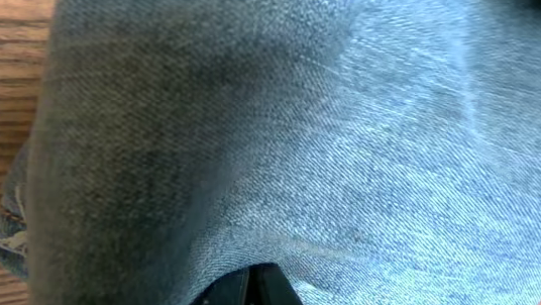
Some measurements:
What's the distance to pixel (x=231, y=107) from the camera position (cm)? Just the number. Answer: 11.6
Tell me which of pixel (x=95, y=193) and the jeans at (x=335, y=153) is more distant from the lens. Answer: jeans at (x=335, y=153)
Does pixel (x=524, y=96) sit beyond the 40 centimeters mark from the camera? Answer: No.
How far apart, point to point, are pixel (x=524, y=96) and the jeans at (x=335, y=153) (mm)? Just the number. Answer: 107
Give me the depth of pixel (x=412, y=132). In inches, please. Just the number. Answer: 5.8
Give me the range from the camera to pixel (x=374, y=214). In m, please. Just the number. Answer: 0.146
